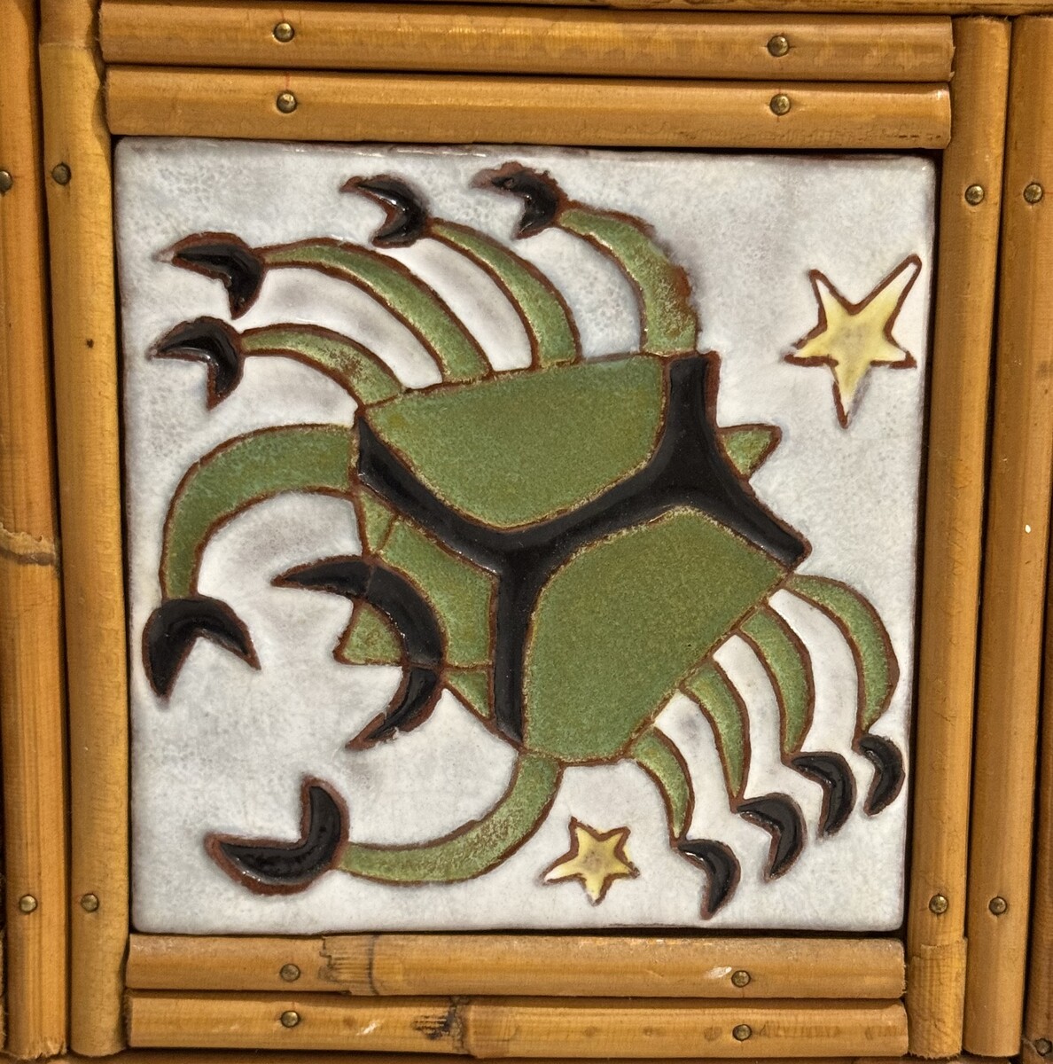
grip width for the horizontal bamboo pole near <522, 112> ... 11 mm.
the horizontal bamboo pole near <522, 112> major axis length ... 156 mm.
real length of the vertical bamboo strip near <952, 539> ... 199 mm.
